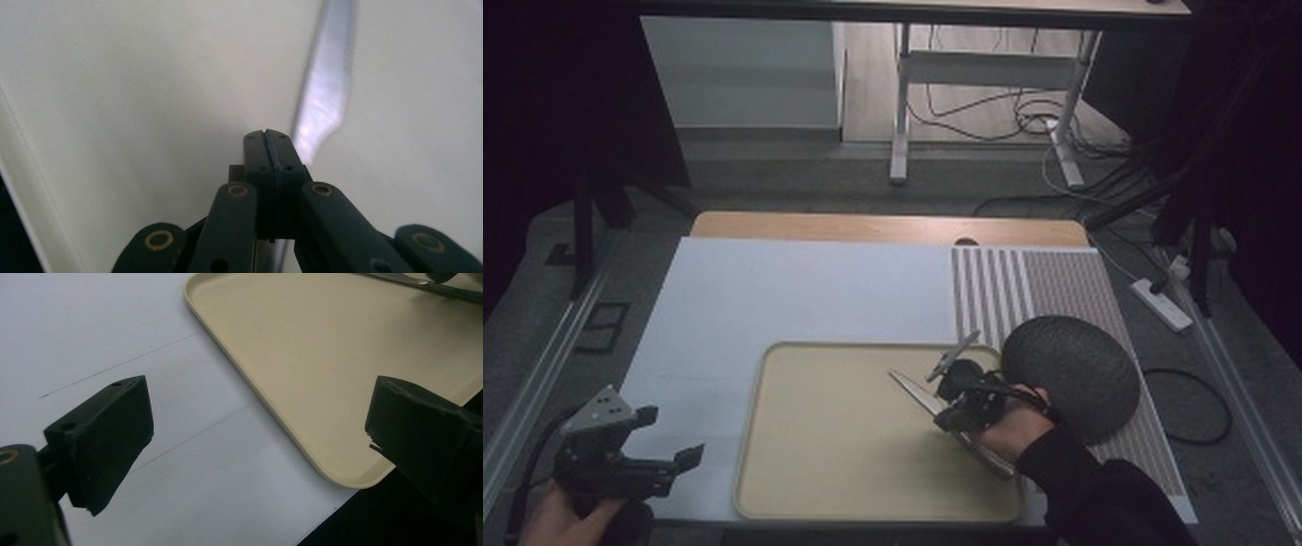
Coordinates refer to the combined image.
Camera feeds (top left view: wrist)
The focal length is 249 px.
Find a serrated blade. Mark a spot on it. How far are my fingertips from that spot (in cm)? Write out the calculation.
Where the fingertips would meet: at (260, 150), depth ≈ 11.2 cm
Serrated blade: at (325, 97), depth ≈ 13.0 cm
Ahead = object depth − fingertip depth = 13.0 − 11.2 = 1.8 cm
Right of the fingertips ≈ 3.5 cm
Down from the fingertips ≈ -2.7 cm
Total distance = √(ahead² + right² + down²) = √(1.8² + 3.5² + (-2.7)²) = 4.8 cm
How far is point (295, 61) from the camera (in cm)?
13.3
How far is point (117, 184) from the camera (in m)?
0.138
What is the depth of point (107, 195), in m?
0.138
